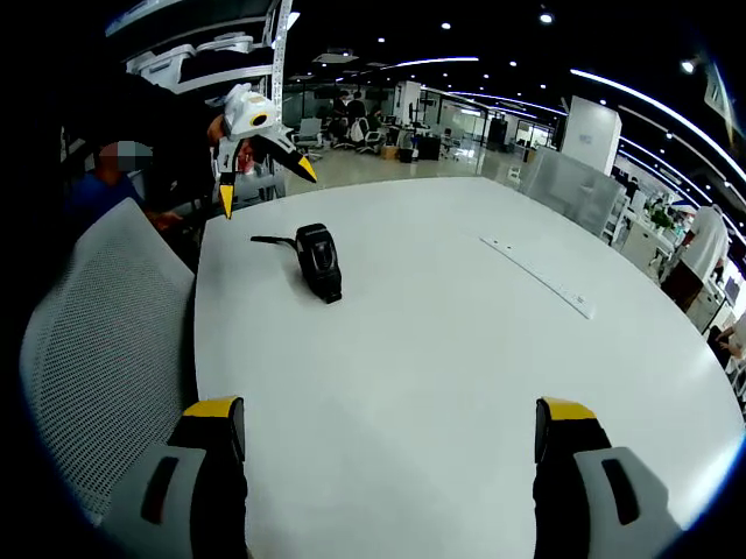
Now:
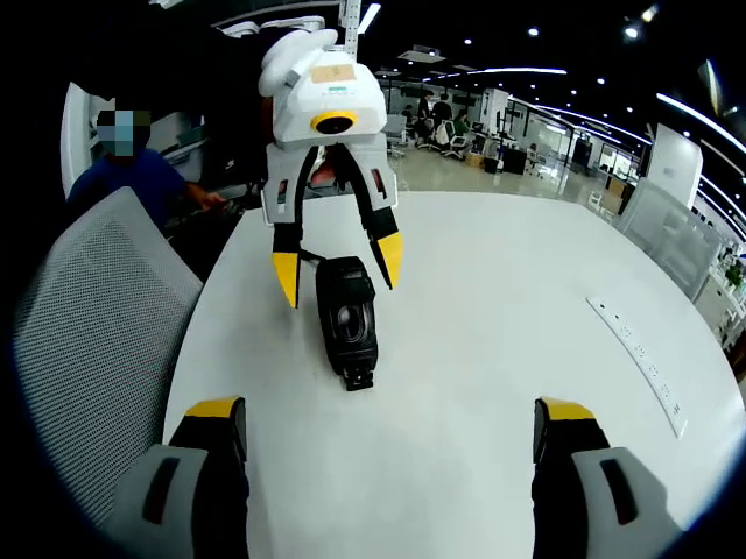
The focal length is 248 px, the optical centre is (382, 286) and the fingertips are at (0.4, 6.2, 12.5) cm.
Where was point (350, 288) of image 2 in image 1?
[321, 238]
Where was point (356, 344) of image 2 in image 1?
[329, 269]
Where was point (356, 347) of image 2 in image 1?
[329, 271]
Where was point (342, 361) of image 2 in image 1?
[321, 283]
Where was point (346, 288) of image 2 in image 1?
[319, 238]
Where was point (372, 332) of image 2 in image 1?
[336, 266]
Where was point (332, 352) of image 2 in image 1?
[314, 280]
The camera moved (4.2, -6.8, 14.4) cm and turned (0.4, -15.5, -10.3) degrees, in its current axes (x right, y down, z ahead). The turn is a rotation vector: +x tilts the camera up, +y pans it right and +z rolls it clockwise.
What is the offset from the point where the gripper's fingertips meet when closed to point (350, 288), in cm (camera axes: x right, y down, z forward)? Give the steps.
In image 1: (321, 238)
Lens distortion: small
Without the rotation = (321, 238) rotated by (-0.4, 15.5, 10.3) degrees = (398, 237)
Shift in y = 237 − 288 = -51 px
Pixels from centre = 237 − 286 = -49 px
Depth = (focal length × move down − pixels from centre × move ahead) ÷ shift = (248 × (-6.8) − (-49) × 14.4) ÷ (-51) = (-1686.4 − (-705.6)) ÷ (-51) = -980.8 ÷ (-51) = 19.2 cm
Right of the camera = (x − centre x) × depth ÷ focal length = (350 − 382) × 19.2 ÷ 248 = -2.5 cm
Down from the camera = (y − centre y) × depth ÷ focal length = (288 − 286) × 19.2 ÷ 248 = 0.2 cm
From the fingertips = (right, down, depth) − fingertips = (-2.5, 0.2, 19.2) − (0.4, 6.2, 12.5) = (-2.9, -6.0, 6.7) cm
Would closing now pinch that exact spot? no
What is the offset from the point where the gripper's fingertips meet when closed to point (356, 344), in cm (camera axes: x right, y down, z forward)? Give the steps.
In image 1: (329, 269)
Lens distortion: small
Without the rotation = (329, 269) rotated by (-0.4, 15.5, 10.3) degrees = (400, 268)
Shift in y = 268 − 344 = -76 px
Pixels from centre = 268 − 286 = -18 px
Depth = (focal length × move down − pixels from centre × move ahead) ÷ shift = (248 × (-6.8) − (-18) × 14.4) ÷ (-76) = (-1686.4 − (-259.2)) ÷ (-76) = -1427.2 ÷ (-76) = 18.8 cm
Right of the camera ≈ -2.1 cm
Down from the camera ≈ 4.5 cm
From the fingertips = (right, down, depth) − fingertips = (-2.1, 4.5, 18.8) − (0.4, 6.2, 12.5) = (-2.5, -1.7, 6.3) cm
Would closing now pinch that exact spot? no
